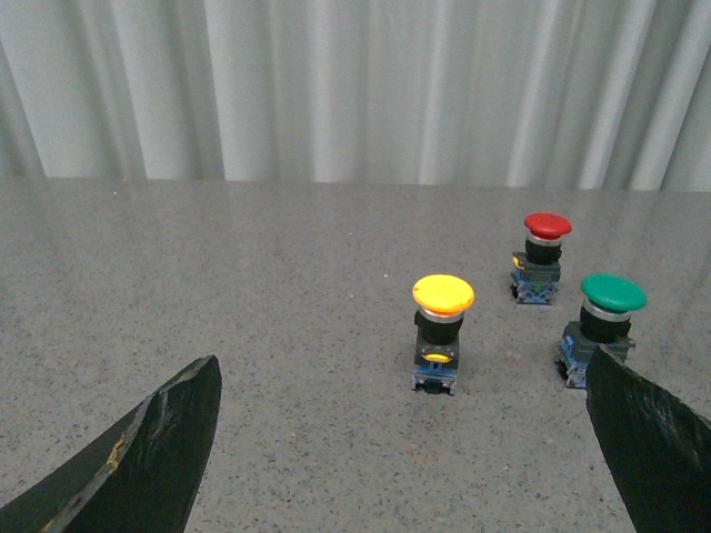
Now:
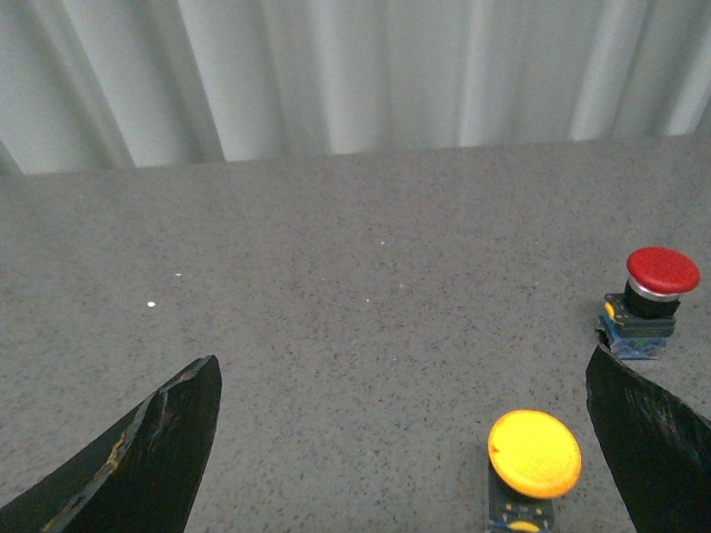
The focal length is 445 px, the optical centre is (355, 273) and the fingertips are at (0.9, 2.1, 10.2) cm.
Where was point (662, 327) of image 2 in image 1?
[551, 271]
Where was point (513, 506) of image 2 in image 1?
[430, 346]
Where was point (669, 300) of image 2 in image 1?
[553, 245]
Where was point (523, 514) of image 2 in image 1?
[437, 350]
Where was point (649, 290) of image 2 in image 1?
[540, 238]
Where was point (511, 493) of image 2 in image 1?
[429, 336]
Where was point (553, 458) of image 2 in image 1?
[456, 293]
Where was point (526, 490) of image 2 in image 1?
[436, 312]
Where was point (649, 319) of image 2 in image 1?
[542, 264]
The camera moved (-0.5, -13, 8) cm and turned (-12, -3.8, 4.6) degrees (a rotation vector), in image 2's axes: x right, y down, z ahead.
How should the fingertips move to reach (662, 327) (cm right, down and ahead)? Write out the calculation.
Match in image 1: (551, 271)
Lens distortion: small
Corrected for the turn = (551, 271) rotated by (12, 3.8, -4.6) degrees = (589, 157)
Disparity in y = 157 - 327 = -170 px
Pixels from centre = 157 - 273 = -116 px
Depth = (focal length * move down - pixels from centre * move ahead) / disparity = (445 * (-13) - (-116) * 8) / (-170) = (-5785 - (-928)) / (-170) = -4857 / (-170) = 28.6 cm
Right of the camera ≈ 20.1 cm
Down from the camera ≈ 3.5 cm
From the fingertips = (right, down, depth) - fingertips = (20.1, 3.5, 28.6) - (0.9, 2.1, 10.2) = (19.2, 1.4, 18.4) cm
If I closed now, would that point be between the fingertips? no
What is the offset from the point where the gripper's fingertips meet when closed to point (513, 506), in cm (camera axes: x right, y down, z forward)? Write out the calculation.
Match in image 1: (430, 346)
Lens distortion: small
Corrected for the turn = (430, 346) rotated by (12, 3.8, -4.6) degrees = (462, 245)
Disparity in y = 245 - 506 = -261 px
Pixels from centre = 245 - 273 = -28 px
Depth = (focal length * move down - pixels from centre * move ahead) / disparity = (445 * (-13) - (-28) * 8) / (-261) = (-5785 - (-224)) / (-261) = -5561 / (-261) = 21.3 cm
Right of the camera ≈ 7.7 cm
Down from the camera ≈ 11.3 cm
From the fingertips = (right, down, depth) - fingertips = (7.7, 11.3, 21.3) - (0.9, 2.1, 10.2) = (6.8, 9.2, 11.1) cm
If I closed now, would that point be between the fingertips? no
